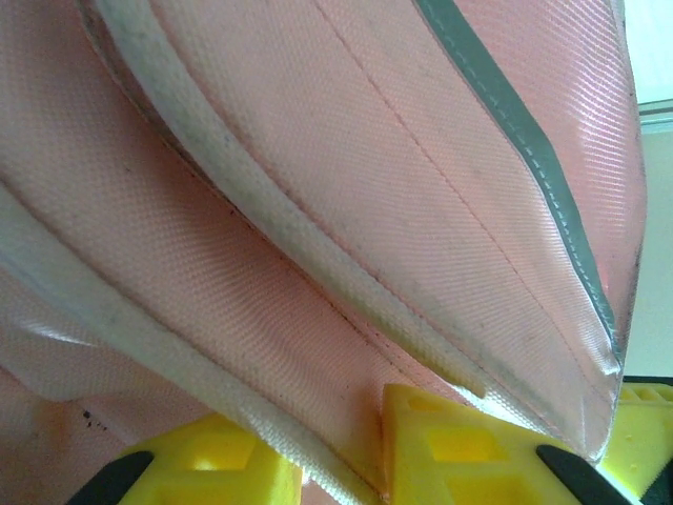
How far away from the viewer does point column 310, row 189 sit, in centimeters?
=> 7.7 centimeters
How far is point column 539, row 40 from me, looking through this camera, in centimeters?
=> 11.9 centimeters
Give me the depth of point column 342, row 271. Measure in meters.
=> 0.079 meters
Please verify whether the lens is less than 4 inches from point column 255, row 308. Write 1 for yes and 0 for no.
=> 1
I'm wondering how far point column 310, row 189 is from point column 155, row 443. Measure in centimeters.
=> 5.0 centimeters
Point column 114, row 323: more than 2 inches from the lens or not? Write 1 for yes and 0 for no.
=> 1
